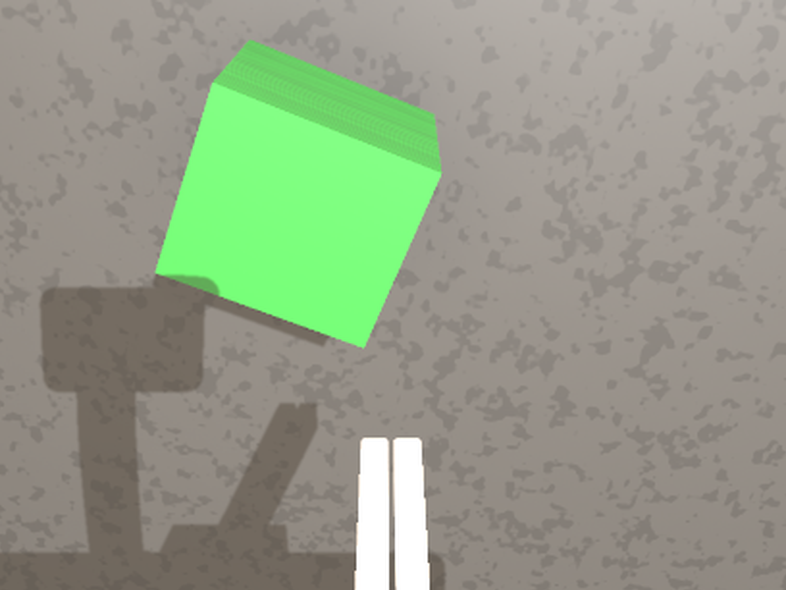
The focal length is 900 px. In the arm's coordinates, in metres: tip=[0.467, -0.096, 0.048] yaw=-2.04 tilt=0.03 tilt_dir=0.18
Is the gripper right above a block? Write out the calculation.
Block: at (301, 193)
Spot straight below the gripper: (395, 245)
Offset right in the image ~ -0.020 m
Offset up in the image ~ 0.033 m
Image right, in the arm's axes = (cos(yaw), sin(yaw)) = (cos(-2.04), sin(-2.04)) = (-0.452, -0.892)
Image up, in the arm's axes = (-sin(yaw), cos(yaw)) = (0.892, -0.452)
Move = offset right * image right + offset up * image up = -0.020 * (-0.452, -0.892) + 0.033 * (0.892, -0.452) = (0.038, 0.003) m
Target = tip + move = (0.467, -0.096) + (0.038, 0.003) = (0.505, -0.093) m
Distance to move = sqrt(0.038**2 + 0.003**2) = 0.038 m
Lined up (within 0.02 m)? 0.038 >= 0.02, so no
